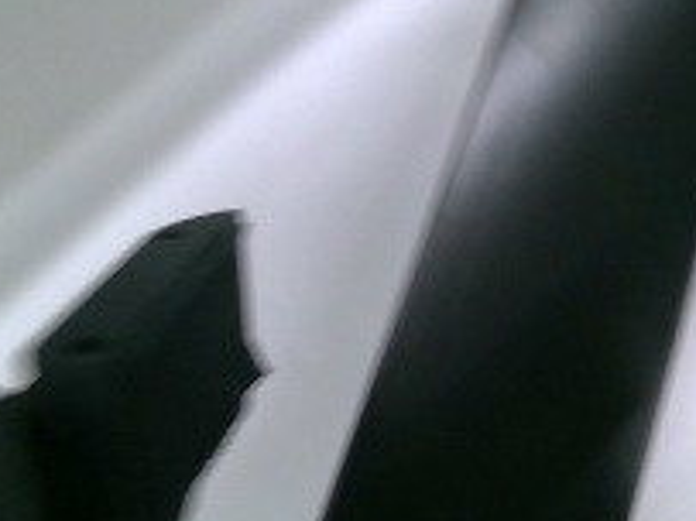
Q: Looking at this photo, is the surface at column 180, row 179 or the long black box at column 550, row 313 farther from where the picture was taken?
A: surface at column 180, row 179
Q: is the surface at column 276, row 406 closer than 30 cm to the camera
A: yes
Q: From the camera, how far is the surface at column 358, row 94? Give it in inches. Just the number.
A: 7.9
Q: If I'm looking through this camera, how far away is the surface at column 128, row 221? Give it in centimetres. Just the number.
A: 19.9
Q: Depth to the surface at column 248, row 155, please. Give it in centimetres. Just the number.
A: 20.0
